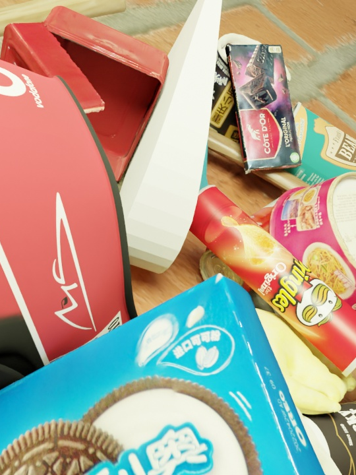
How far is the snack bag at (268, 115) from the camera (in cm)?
72.6
